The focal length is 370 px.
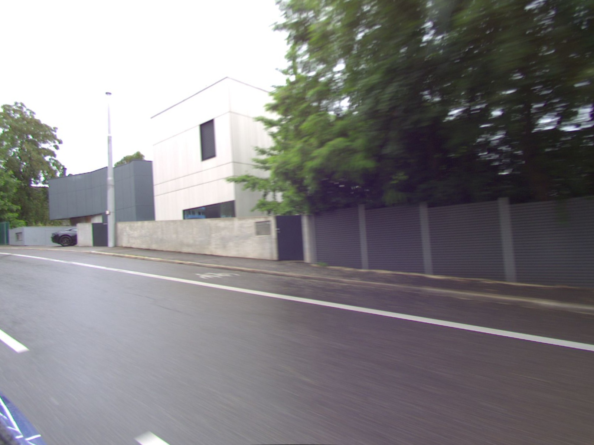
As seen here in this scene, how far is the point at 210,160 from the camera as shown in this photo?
1753 cm

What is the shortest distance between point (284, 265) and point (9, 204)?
37288 millimetres

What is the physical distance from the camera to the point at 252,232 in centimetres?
1324

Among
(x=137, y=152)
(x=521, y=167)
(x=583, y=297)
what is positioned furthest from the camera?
(x=137, y=152)

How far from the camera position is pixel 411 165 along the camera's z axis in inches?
424

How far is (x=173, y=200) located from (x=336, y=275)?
43.1 feet

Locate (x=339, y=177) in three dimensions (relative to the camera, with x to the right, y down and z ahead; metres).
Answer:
(1.30, -1.34, 11.22)

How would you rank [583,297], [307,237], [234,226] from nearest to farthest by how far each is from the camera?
[583,297] → [307,237] → [234,226]

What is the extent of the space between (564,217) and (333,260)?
5781 mm

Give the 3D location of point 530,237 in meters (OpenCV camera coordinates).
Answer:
(4.90, 0.30, 7.77)

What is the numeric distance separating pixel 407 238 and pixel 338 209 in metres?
2.26

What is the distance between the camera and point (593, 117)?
7.34 m

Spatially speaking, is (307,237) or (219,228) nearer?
(307,237)

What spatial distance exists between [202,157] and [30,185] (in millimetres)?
31572

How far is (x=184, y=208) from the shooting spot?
62.6 feet

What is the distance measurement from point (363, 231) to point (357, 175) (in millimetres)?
1750

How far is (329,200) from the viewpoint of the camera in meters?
10.9

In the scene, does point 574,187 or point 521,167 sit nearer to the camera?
point 574,187

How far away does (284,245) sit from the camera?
1217 cm

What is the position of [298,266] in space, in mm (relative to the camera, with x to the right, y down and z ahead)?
(47, 1287, 11219)

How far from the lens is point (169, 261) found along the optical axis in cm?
1387

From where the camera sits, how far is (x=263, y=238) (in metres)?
12.9

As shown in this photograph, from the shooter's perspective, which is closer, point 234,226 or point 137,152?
point 234,226
